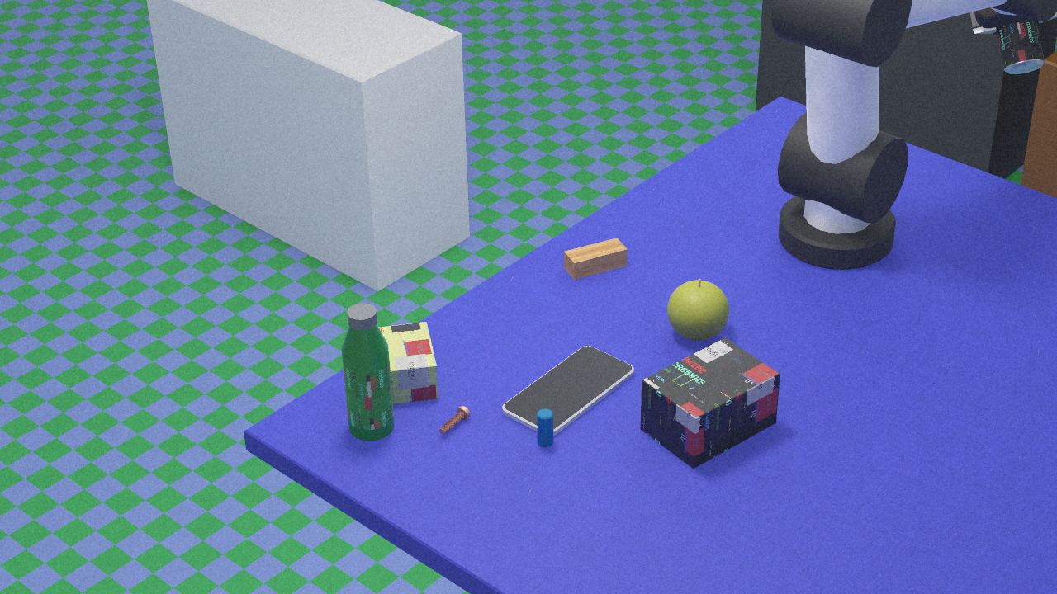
1. How far away from the viewer does the bottle seen at x=367, y=375 sit?
roughly 1.77 metres
2. How far away from the viewer does the spot at pixel x=412, y=313 sit?
roughly 3.43 metres
3. How far away from the viewer does the block seen at x=595, y=258 sit?
roughly 2.06 metres
